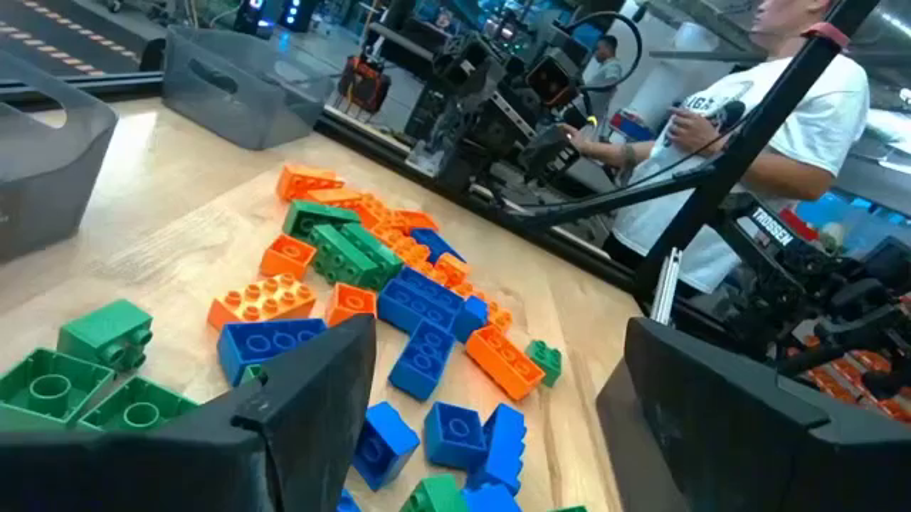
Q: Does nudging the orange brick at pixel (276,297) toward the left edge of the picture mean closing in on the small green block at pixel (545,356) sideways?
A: no
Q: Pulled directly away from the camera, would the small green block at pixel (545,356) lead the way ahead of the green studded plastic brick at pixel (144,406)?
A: yes
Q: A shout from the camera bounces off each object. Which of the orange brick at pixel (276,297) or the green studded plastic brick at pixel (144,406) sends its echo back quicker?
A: the green studded plastic brick
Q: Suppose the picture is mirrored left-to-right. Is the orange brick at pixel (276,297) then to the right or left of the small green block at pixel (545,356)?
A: right
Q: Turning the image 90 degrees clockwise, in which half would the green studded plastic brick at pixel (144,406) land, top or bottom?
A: top
